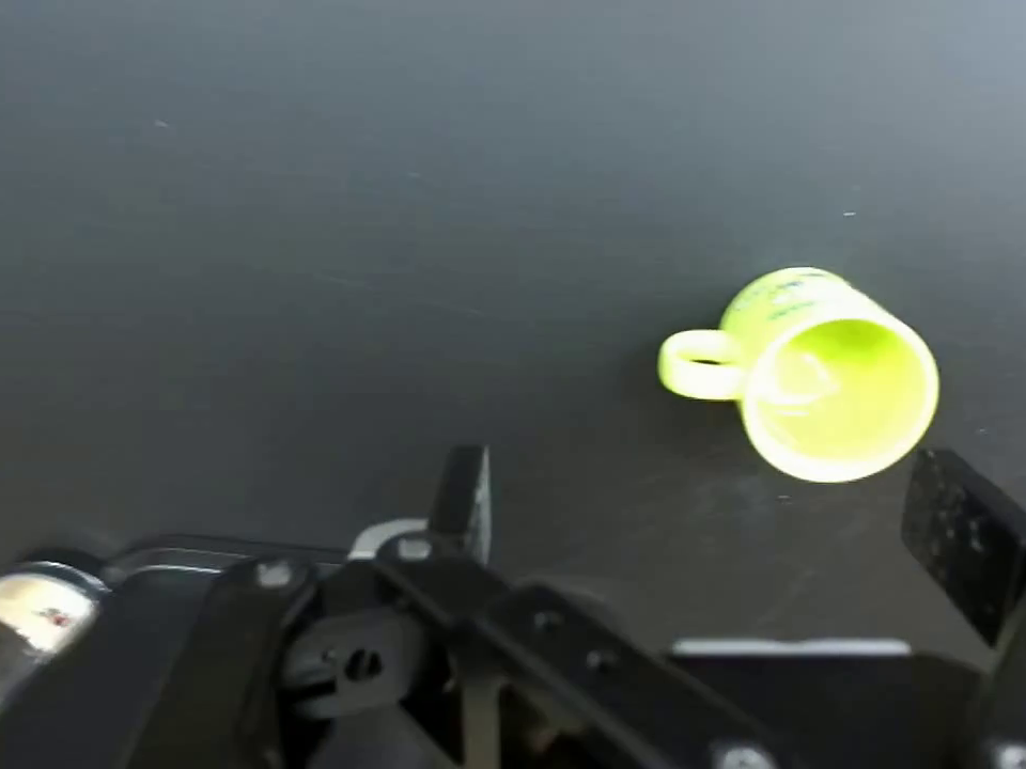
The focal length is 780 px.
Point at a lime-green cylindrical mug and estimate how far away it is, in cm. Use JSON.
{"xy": [825, 370], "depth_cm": 44.4}
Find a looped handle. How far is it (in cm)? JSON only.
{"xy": [702, 375], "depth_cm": 39.4}
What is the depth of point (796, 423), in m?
0.436
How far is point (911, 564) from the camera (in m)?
0.499
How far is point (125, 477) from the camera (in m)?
0.501
